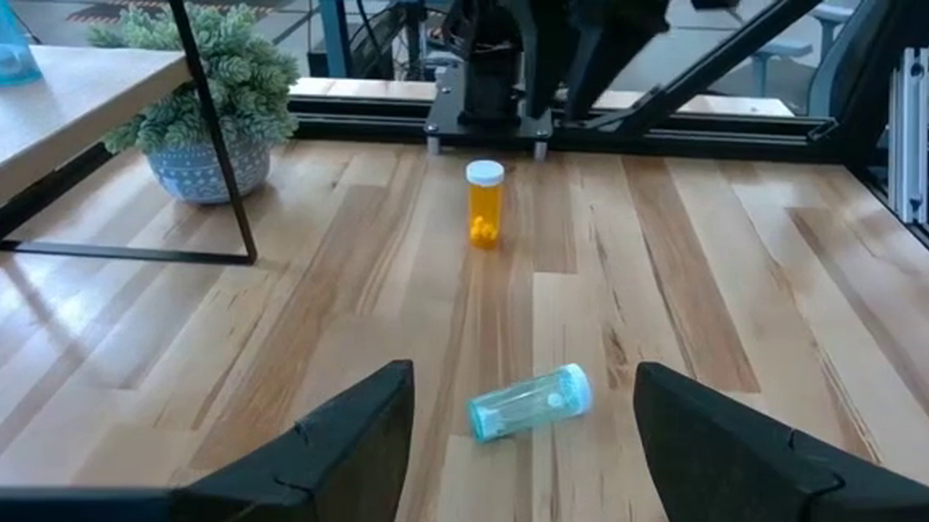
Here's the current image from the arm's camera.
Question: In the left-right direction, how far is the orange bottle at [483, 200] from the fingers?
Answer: left: 1.3cm

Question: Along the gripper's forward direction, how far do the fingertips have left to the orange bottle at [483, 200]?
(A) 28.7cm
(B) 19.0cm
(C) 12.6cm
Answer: A

